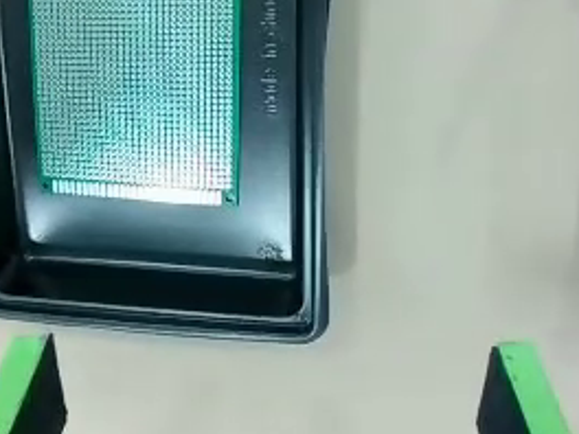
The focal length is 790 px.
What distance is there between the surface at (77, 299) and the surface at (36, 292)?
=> 1.8 centimetres
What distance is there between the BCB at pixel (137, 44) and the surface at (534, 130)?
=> 14.7 centimetres
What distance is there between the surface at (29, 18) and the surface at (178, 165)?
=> 7.9 centimetres
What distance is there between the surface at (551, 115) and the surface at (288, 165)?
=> 9.8 centimetres
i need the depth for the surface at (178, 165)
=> 29.3 centimetres
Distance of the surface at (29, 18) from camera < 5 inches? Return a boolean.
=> False
